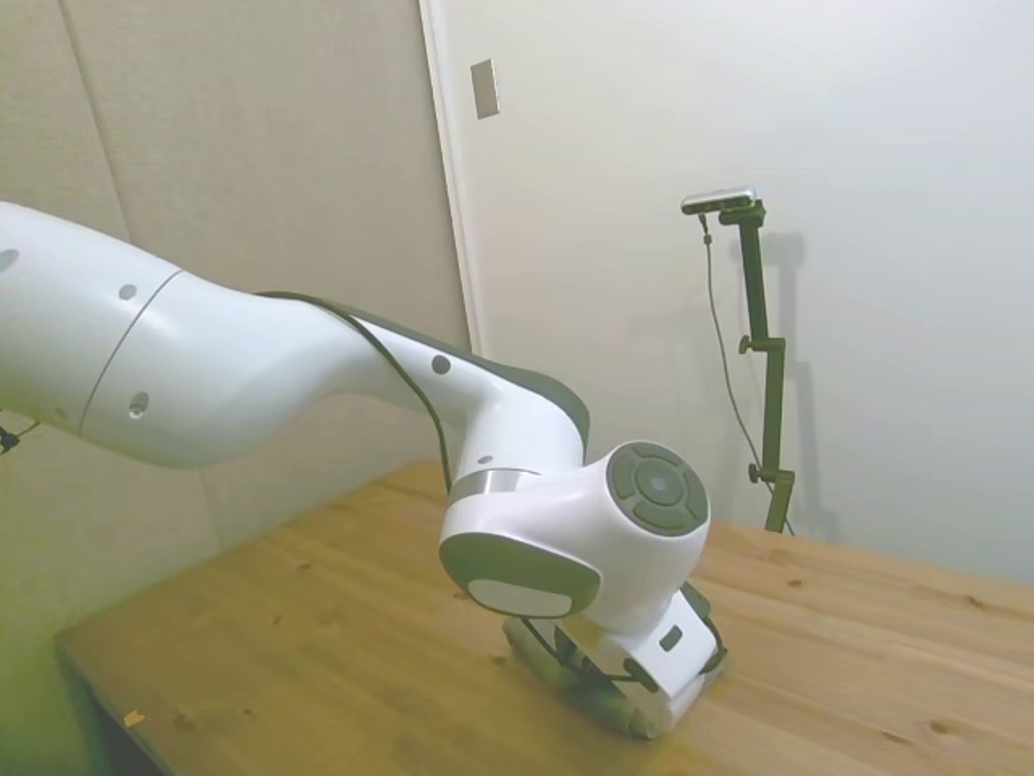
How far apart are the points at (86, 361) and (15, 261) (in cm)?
5.7
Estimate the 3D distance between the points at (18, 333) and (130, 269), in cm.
5.8
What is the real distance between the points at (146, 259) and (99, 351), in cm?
6.1
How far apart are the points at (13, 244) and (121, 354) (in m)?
0.069
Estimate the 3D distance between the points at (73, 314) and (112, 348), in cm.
2.3
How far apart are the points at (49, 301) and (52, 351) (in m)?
0.024
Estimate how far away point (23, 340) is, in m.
0.305
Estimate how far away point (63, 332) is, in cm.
30.8
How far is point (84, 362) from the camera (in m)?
0.313
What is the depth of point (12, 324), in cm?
30.3
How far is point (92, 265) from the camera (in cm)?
32.2
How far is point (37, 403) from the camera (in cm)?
32.1
